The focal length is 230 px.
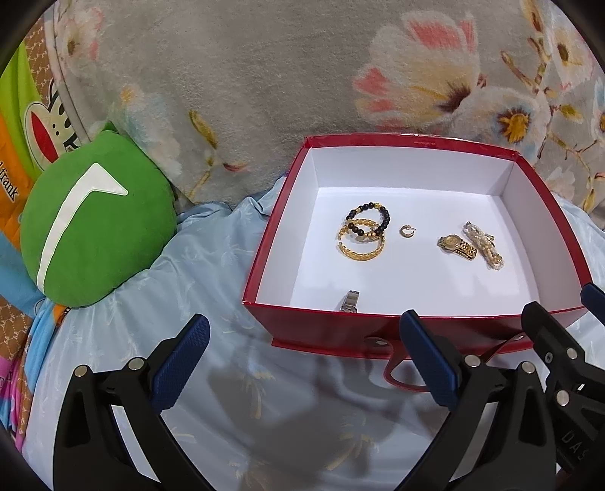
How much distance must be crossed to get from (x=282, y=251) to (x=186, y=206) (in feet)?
0.934

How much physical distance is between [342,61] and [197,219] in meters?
0.340

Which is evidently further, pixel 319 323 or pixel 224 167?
pixel 224 167

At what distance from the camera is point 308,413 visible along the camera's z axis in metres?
0.160

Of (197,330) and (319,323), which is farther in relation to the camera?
(319,323)

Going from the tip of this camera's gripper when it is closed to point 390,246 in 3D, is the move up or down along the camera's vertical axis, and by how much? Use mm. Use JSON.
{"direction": "up", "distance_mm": 34}

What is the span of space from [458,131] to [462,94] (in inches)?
2.39

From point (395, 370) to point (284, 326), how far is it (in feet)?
0.363

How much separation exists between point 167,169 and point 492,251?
0.500 meters

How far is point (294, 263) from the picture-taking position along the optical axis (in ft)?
0.831

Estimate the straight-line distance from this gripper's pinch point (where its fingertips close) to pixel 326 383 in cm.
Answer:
10.3

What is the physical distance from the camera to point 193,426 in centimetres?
14.9

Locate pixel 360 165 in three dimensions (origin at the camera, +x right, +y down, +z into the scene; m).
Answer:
(0.082, -0.112, 0.308)

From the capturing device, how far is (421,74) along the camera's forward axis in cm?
20.2

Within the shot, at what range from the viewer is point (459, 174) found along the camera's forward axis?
272mm

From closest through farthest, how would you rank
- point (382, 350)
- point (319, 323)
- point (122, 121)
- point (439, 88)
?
point (319, 323)
point (382, 350)
point (439, 88)
point (122, 121)

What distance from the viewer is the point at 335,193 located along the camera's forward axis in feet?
1.116

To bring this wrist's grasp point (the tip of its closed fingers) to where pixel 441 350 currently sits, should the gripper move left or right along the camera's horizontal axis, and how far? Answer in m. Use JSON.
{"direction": "right", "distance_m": 0.052}

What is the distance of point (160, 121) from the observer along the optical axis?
0.886 feet

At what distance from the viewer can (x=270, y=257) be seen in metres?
0.195

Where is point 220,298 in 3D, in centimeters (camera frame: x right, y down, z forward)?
(-9.6, 6.3, 25.5)

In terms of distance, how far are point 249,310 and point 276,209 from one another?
0.317ft

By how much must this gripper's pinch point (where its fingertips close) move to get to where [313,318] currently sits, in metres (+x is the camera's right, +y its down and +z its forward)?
(0.007, 0.013, 0.017)

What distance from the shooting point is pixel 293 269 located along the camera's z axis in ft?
0.822

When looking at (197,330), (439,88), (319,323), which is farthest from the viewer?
(439,88)

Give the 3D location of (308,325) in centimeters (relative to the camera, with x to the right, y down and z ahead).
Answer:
(0.4, 5.7, 15.9)

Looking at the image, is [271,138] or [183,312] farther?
[271,138]
